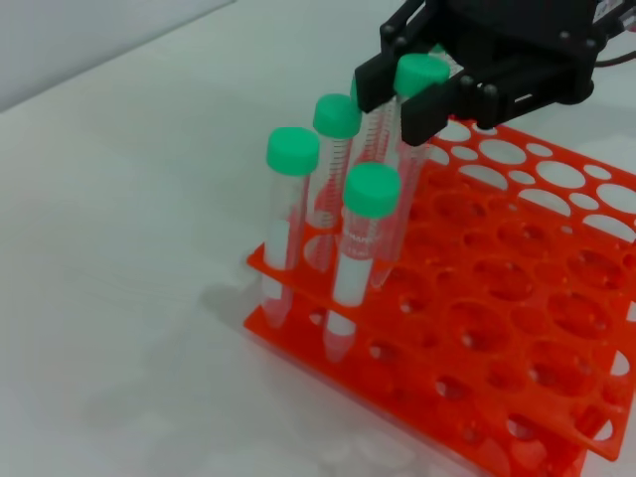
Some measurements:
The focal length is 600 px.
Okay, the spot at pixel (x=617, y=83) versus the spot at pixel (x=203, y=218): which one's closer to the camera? The spot at pixel (x=203, y=218).
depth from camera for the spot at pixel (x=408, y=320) 255 mm.
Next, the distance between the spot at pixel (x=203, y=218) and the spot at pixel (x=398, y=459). 180 mm.
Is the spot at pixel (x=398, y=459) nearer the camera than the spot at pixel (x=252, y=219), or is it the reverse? The spot at pixel (x=398, y=459).
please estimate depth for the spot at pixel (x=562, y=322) 287 mm.
